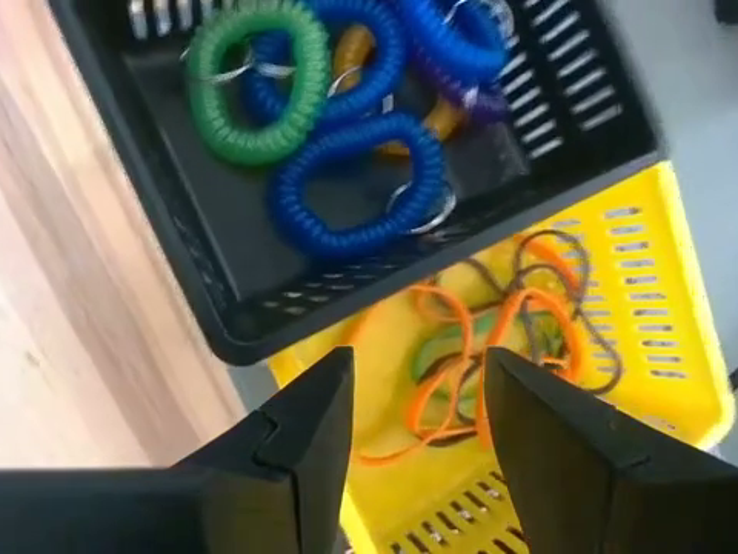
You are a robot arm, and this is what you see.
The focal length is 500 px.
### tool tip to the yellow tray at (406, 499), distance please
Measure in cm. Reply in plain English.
I estimate 11.2 cm.

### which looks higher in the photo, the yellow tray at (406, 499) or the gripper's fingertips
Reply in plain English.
In the photo, the gripper's fingertips appear higher than the yellow tray at (406, 499).

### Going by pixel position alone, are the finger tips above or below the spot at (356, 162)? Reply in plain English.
In the picture, the finger tips are below the spot at (356, 162).

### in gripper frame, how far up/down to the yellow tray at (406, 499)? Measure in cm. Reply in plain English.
Move the gripper 9.5 cm down.

